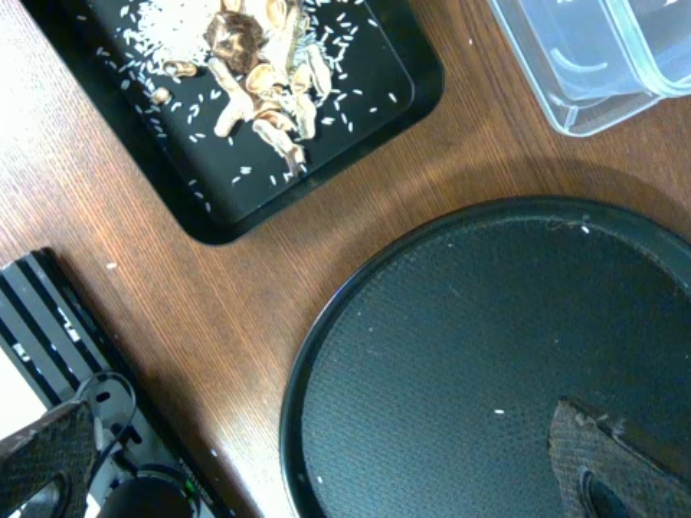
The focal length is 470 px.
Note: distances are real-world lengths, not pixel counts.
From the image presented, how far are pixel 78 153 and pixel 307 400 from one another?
0.801 feet

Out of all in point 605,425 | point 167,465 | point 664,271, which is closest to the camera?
point 605,425

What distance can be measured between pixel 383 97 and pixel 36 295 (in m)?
0.278

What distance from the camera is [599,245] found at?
0.345m

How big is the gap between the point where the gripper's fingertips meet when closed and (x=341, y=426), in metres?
0.286

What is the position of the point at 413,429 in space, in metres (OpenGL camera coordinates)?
(0.053, -0.133, -0.367)

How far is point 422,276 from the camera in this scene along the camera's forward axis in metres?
0.344

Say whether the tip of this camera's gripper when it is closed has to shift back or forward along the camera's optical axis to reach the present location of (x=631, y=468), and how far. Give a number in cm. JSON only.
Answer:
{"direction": "back", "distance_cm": 2.3}

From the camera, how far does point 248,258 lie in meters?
0.337

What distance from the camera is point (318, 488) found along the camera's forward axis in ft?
1.226

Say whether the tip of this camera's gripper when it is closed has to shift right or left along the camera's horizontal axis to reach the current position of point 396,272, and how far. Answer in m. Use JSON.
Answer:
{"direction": "right", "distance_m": 0.041}

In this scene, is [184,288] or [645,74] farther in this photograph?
[184,288]

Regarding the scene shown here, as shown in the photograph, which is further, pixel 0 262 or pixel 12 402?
pixel 12 402

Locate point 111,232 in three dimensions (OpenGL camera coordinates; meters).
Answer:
(-0.168, 0.019, -0.328)

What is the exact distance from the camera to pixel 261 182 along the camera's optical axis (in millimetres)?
324

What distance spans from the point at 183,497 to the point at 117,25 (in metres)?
0.323

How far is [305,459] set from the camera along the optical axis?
36.9 centimetres

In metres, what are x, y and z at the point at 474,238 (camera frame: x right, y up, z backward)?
(0.092, 0.015, -0.340)

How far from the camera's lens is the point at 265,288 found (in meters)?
0.342

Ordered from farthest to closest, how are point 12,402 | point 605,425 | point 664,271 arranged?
1. point 12,402
2. point 664,271
3. point 605,425

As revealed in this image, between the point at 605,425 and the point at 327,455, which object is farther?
the point at 327,455

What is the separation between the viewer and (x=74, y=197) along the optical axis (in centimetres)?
32.2

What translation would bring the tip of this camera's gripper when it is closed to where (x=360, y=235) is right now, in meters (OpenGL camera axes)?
(0.015, 0.051, -0.243)

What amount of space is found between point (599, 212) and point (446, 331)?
13.5 centimetres

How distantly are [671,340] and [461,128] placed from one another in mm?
230

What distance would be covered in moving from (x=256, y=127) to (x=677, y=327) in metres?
0.345

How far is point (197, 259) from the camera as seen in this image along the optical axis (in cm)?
33.5
